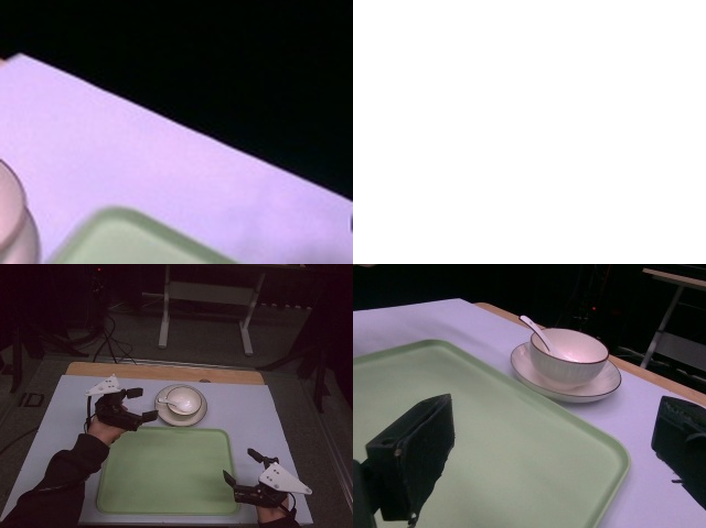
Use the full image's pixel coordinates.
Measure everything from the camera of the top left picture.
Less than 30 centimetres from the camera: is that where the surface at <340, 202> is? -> no
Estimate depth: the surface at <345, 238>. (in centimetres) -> 50.4 centimetres
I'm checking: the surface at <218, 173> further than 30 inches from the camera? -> no
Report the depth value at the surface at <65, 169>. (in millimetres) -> 444 millimetres
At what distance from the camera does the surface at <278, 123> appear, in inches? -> 43.4 inches
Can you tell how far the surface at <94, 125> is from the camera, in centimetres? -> 52.8 centimetres
